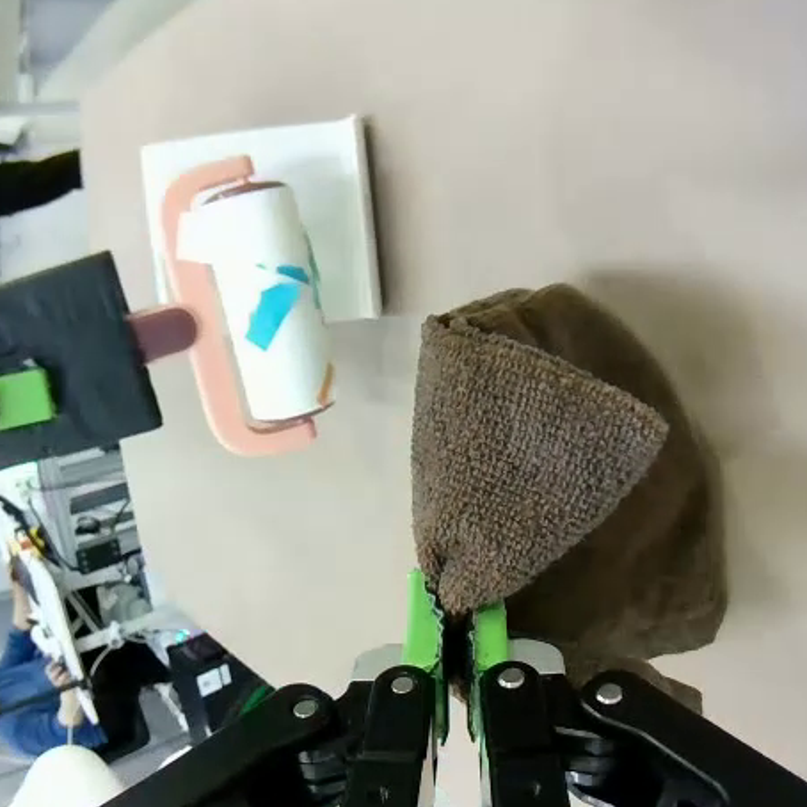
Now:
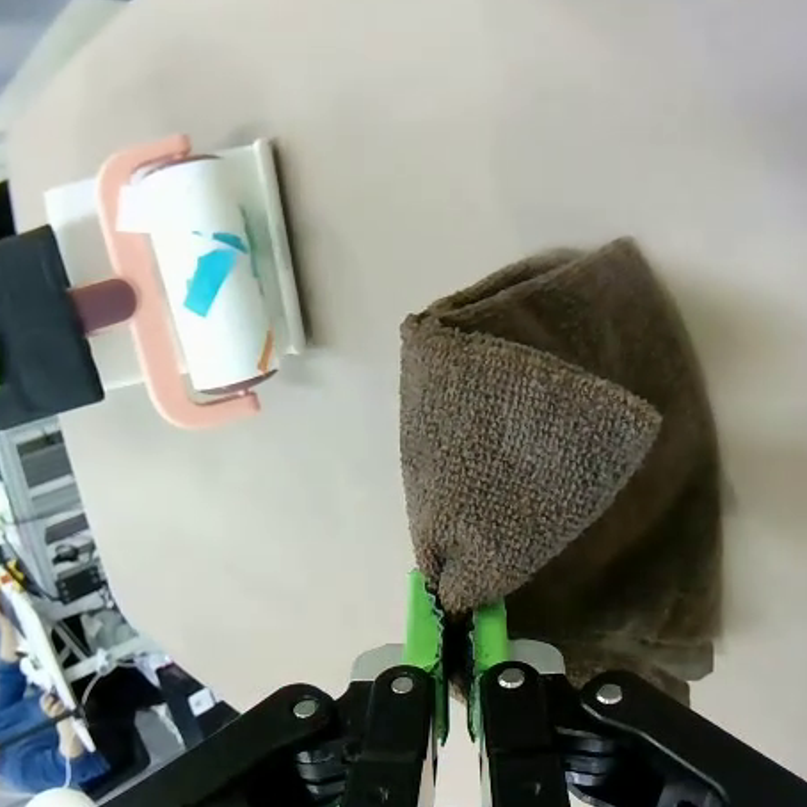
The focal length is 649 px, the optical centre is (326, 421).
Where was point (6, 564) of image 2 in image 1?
[27, 530]
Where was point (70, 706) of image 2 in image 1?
[77, 677]
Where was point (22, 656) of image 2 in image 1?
[33, 624]
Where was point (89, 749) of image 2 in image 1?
[92, 721]
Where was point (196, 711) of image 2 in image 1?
[203, 692]
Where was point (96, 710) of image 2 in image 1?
[104, 683]
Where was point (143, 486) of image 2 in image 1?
[192, 448]
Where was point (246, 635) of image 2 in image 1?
[283, 599]
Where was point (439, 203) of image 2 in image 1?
[524, 184]
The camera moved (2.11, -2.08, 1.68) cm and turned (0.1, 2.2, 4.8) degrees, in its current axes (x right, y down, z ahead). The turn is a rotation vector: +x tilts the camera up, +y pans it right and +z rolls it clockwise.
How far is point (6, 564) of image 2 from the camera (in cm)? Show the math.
Match in image 1: (27, 530)
Lens distortion: too large to triangulate
Estimated depth ≈ 202.9 cm
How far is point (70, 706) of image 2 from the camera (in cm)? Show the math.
Match in image 1: (77, 677)
Lens distortion: too large to triangulate
Estimated depth ≈ 195.1 cm
